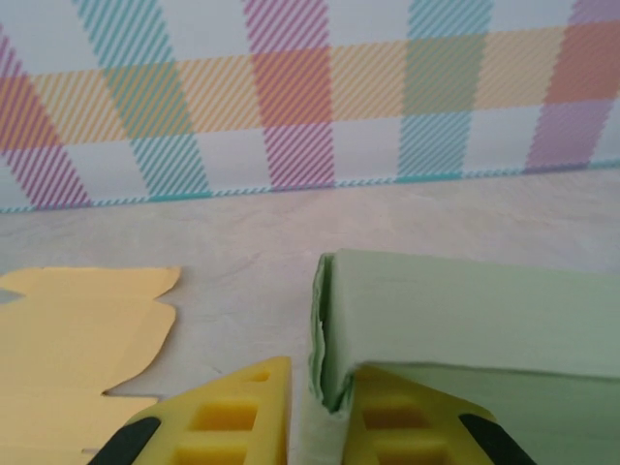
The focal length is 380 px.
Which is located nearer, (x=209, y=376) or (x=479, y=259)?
(x=209, y=376)

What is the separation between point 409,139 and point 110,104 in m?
0.374

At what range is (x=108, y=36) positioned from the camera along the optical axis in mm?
413

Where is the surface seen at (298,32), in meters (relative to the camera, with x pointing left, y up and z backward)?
(0.006, 0.221, -0.415)

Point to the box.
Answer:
(475, 310)

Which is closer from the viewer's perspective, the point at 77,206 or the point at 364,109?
the point at 364,109

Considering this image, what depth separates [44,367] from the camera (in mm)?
320

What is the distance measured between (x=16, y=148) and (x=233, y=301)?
1.239ft

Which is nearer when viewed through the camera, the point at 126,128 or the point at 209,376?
the point at 209,376

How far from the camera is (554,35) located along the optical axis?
1.375ft

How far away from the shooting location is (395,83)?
0.449m

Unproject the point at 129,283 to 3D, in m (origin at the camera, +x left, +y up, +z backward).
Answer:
(0.181, -0.051, -0.391)

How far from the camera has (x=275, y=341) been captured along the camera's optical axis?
32.4 cm

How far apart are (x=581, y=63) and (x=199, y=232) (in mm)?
488

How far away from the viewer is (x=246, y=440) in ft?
0.189

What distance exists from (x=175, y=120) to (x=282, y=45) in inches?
6.32

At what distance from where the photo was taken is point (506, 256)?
0.380 m

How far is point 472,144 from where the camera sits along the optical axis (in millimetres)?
497
